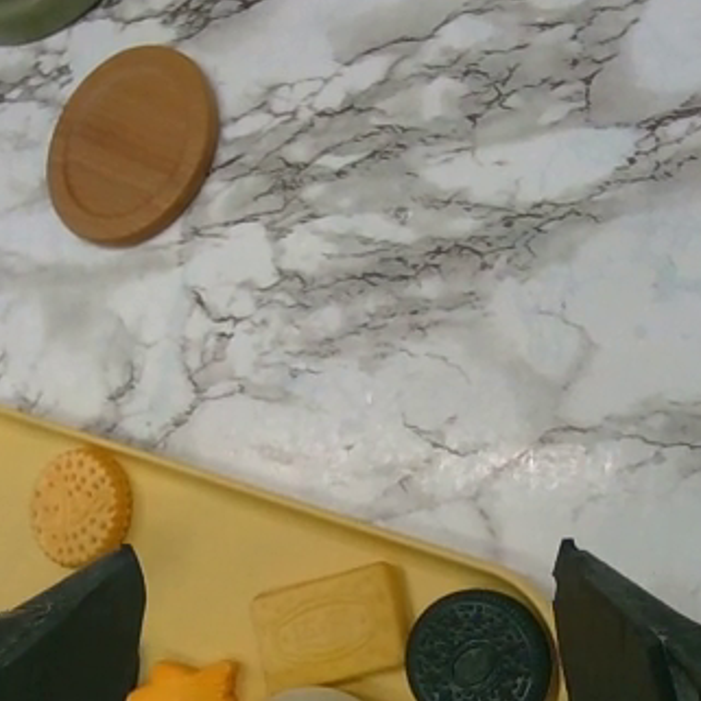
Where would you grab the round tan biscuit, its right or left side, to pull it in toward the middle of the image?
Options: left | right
right
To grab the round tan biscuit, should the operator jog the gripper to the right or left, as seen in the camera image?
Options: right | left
left
